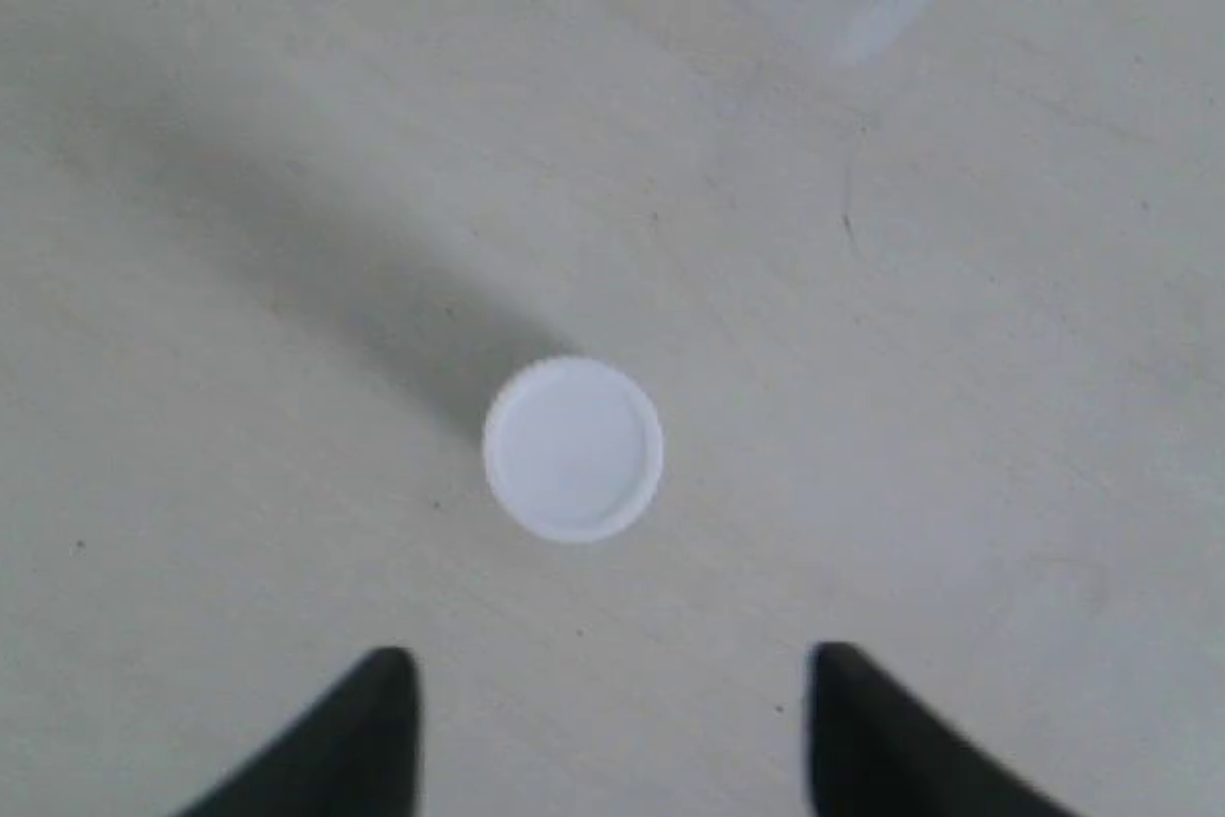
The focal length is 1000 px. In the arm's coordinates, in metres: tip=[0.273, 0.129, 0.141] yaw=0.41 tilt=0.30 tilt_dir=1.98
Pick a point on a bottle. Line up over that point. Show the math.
Bottle: at (572, 448)
Where the gripper would land: (608, 537)
Gap right in the image: about -0.008 m
Gap up in the image: about 0.027 m
Image right, in the arm's axes = (cos(yaw), sin(yaw)) = (cos(0.41), sin(0.41)) = (0.917, 0.399)
Image up, in the arm's axes = (-sin(yaw), cos(yaw)) = (-0.399, 0.917)
Move = gap right * image right + gap up * image up = -0.008 * (0.917, 0.399) + 0.027 * (-0.399, 0.917) = (-0.018, 0.022) m
Target = tip + move = (0.273, 0.129) + (-0.018, 0.022) = (0.255, 0.151) m
Distance to move = sqrt((-0.018)^2 + 0.022^2) = 0.028 m
Already lined up (within 0.02 m)? 0.028 >= 0.02, so no
